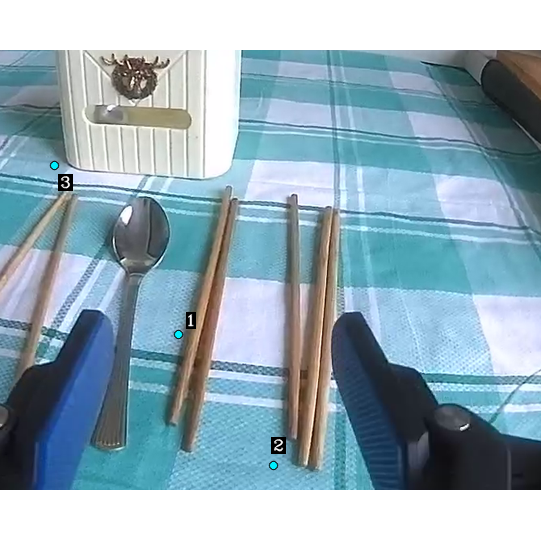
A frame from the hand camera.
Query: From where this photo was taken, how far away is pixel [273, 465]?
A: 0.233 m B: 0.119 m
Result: A
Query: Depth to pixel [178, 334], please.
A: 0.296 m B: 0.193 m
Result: A
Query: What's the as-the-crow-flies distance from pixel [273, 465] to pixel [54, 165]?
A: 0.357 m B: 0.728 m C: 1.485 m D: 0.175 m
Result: A
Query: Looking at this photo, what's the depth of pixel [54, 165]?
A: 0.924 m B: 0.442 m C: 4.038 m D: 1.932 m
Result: B
